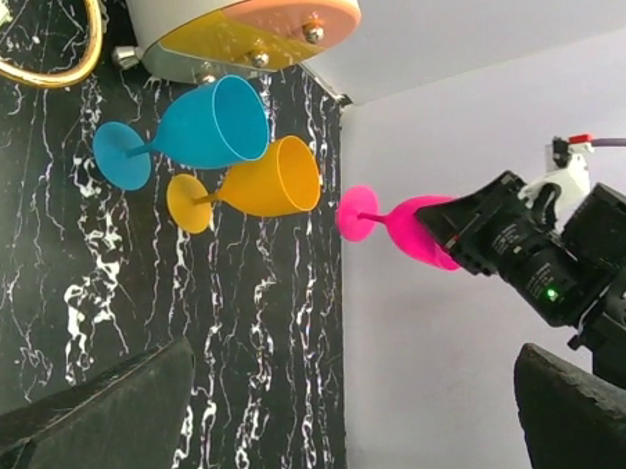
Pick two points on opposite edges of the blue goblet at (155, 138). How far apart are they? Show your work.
Actual span ≈ 18.3 cm
Edge pixels: (95, 153), (264, 112)
Apparent span = √((264 − 95)² + (153 − 112)²) = 174 px
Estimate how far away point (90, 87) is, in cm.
56.3
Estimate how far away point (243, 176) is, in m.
0.582
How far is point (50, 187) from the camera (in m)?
0.507
